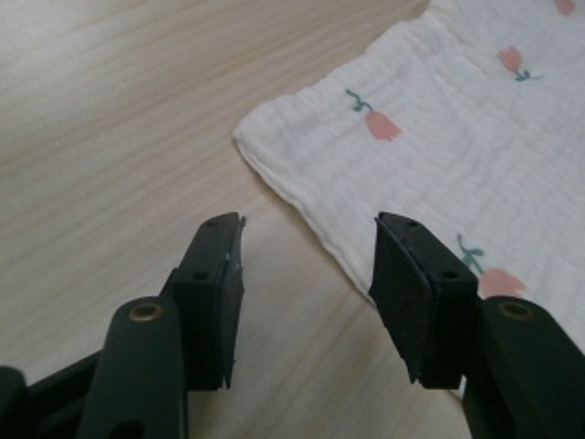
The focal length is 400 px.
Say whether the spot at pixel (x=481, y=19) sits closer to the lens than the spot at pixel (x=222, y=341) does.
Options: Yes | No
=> No
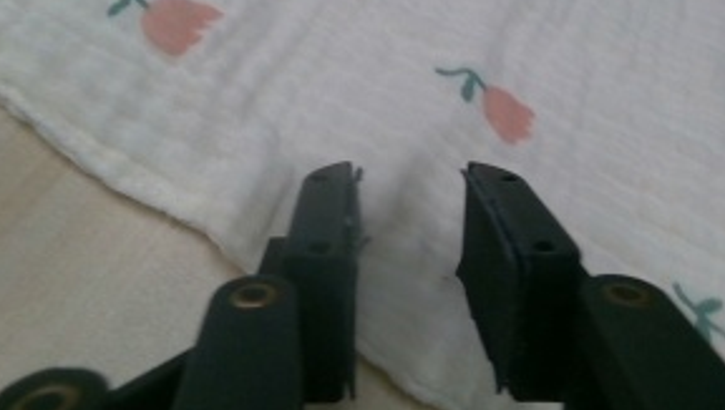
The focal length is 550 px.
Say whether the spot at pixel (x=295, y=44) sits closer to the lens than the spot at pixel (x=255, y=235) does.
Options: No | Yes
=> No
